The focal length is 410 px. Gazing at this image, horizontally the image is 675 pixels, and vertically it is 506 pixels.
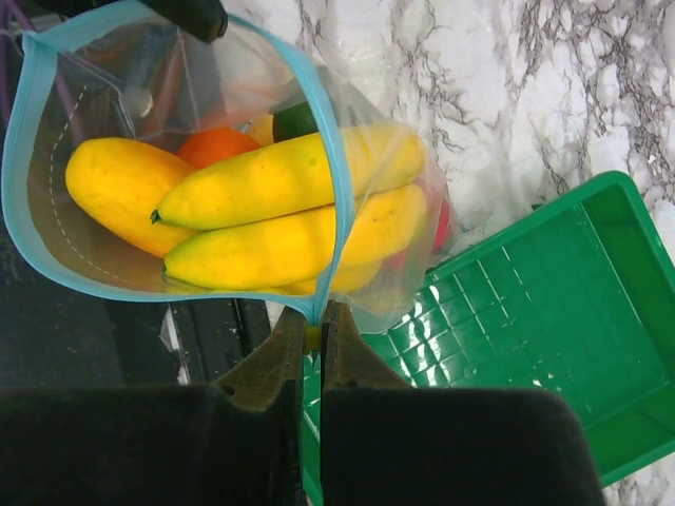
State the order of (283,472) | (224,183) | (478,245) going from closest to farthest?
(283,472), (224,183), (478,245)

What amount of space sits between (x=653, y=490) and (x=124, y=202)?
0.557 meters

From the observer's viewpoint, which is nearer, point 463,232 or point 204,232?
point 204,232

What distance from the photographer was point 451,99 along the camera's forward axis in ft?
1.297

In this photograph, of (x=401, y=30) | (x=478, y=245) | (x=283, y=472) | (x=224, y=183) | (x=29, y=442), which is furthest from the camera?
(x=401, y=30)

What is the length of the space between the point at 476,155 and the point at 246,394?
15.01 inches

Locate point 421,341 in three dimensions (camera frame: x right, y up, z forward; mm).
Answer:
(80, -84, 409)

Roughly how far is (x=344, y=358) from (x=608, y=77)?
1.455ft

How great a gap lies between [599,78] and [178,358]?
1.626 feet

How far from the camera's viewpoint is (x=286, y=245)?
18.1 centimetres

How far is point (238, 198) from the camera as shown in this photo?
0.560 feet

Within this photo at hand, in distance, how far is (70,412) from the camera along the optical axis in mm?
32

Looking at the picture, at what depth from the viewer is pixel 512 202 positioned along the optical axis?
403 millimetres

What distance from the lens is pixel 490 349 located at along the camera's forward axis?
411mm

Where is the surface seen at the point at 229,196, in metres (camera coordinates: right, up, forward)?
(-0.046, 0.024, 0.170)

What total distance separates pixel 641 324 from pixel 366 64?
37.5 cm

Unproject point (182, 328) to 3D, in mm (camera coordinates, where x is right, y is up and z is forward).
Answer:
(-157, -72, 411)

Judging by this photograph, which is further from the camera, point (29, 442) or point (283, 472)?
point (283, 472)

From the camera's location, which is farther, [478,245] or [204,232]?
[478,245]

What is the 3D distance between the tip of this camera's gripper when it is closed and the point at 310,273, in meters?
0.036

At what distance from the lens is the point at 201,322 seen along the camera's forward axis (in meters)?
0.411

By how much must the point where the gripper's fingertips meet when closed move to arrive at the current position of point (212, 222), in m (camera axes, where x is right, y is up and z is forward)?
(-0.048, 0.033, 0.026)

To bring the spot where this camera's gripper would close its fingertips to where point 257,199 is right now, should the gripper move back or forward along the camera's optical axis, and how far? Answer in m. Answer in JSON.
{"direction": "forward", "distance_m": 0.024}

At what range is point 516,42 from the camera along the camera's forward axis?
0.391m

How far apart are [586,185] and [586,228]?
7.7 cm

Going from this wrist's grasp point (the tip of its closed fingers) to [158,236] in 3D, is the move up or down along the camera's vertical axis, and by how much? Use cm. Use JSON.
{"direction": "up", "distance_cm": 2.8}

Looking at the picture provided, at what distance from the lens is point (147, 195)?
0.179 m
